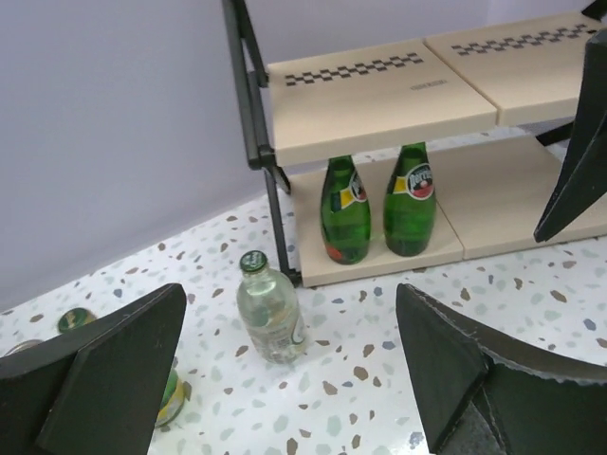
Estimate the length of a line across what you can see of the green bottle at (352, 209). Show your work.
True span ≈ 6.2 cm
Endpoints: (321, 209), (369, 209)
Apparent span = 369 − 321 = 48 px
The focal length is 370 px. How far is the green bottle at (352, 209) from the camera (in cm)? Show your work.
Distance from the camera = focal length × true span / apparent span = 370 × 6.2 / 48 = 47.8 cm
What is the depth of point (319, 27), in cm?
61.9
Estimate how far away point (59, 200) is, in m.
0.554
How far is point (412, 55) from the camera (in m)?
0.505
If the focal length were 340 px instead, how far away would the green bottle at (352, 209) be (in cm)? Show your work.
Distance from the camera = focal length × true span / apparent span = 340 × 6.2 / 48 = 43.9 cm
